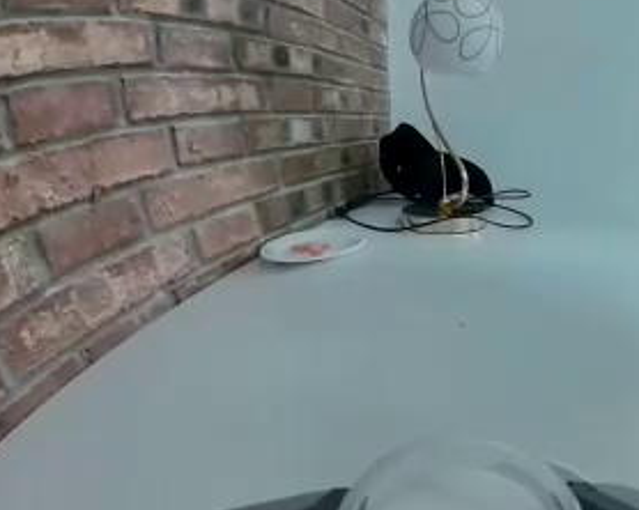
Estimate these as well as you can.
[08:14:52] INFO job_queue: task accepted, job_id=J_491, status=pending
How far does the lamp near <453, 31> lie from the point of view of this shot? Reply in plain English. That's 403mm.
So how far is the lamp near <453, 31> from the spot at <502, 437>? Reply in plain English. approx 471mm
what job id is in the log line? it's J_491
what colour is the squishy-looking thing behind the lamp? it's black
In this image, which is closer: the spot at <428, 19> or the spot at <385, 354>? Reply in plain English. Closer: the spot at <385, 354>
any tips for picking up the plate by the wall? grip it gently by the rim and keep it level so what's on it doesn't slide off.
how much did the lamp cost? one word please unknown
